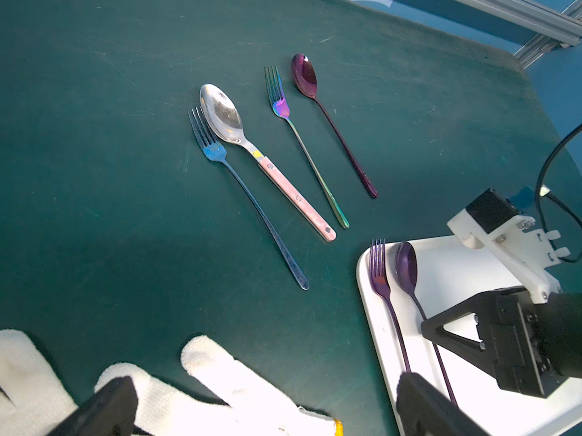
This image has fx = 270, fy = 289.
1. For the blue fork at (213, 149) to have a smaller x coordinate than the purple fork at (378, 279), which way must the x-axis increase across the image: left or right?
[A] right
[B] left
A
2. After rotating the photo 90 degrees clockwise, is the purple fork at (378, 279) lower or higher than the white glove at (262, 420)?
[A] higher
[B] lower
B
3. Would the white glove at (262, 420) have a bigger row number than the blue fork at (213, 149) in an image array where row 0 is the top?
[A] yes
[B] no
A
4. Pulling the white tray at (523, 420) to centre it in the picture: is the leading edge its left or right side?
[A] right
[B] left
B
